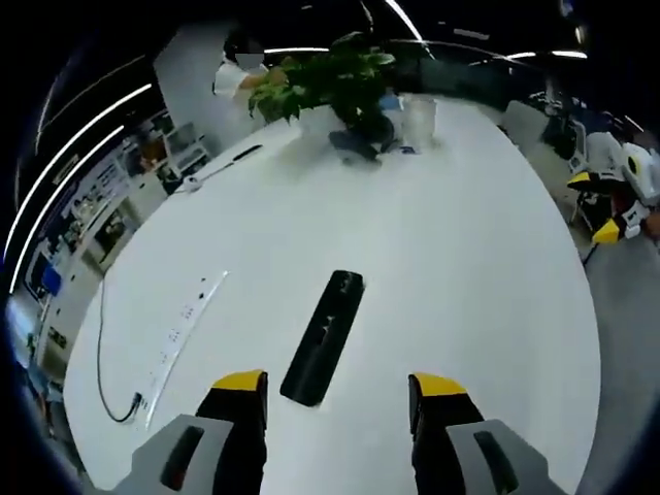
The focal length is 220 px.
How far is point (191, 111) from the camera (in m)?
1.77
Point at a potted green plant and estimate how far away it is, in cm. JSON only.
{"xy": [336, 77], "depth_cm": 36.8}
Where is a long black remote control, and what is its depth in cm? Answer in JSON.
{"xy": [323, 336], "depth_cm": 21.2}
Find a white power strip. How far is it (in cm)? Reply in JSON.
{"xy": [184, 330], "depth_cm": 24.8}
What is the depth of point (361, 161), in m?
0.46
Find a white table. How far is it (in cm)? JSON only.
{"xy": [444, 257], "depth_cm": 26.2}
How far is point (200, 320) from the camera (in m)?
0.26
